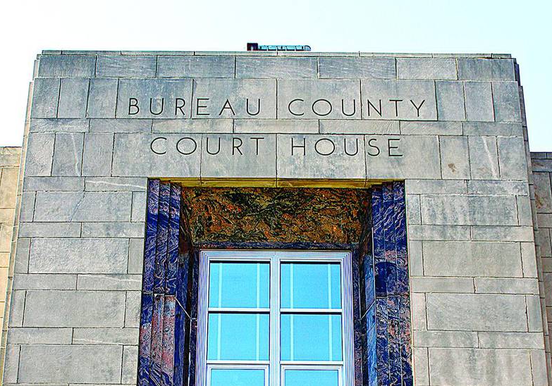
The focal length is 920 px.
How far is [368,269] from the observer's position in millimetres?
12769

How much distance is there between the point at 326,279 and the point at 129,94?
3.92 meters

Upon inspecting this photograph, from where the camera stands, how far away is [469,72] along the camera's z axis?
1277 centimetres

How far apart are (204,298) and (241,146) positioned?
8.03ft

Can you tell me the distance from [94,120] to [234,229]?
2.61 meters

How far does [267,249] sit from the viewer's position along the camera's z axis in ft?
44.7

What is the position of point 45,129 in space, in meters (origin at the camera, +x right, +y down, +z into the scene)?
(-3.12, -0.86, 12.47)

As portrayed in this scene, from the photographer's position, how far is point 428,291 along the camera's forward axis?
11614 millimetres

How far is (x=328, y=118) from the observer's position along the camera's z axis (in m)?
12.5

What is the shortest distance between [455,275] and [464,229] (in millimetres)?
626

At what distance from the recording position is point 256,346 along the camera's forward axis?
13066mm

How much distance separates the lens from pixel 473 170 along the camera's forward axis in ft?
40.1

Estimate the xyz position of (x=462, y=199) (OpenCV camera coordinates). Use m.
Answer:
(2.45, 0.09, 12.07)

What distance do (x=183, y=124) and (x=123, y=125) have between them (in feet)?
2.68

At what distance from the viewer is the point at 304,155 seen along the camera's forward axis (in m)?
12.3

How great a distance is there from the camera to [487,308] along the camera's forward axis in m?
11.5

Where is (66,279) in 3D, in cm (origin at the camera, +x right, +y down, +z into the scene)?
(-265, 110, 1167)

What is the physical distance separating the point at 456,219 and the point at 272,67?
328cm
